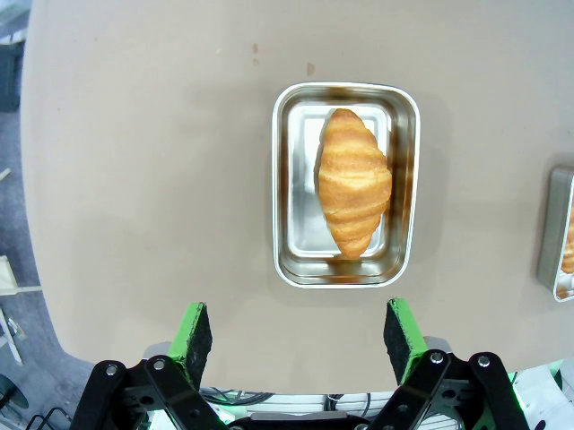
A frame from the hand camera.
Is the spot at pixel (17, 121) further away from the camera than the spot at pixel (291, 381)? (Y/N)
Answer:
Y.
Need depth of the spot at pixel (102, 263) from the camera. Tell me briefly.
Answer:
Roughly 0.360 m from the viewpoint.
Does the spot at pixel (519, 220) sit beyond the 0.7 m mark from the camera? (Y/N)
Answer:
N.
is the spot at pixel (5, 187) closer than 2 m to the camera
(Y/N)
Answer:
Y.
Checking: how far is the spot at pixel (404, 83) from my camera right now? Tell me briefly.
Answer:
Around 0.295 m.
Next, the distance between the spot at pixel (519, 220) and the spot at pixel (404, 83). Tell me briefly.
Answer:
About 0.222 m.
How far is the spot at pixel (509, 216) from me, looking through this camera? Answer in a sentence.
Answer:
The spot at pixel (509, 216) sits about 0.330 m away.
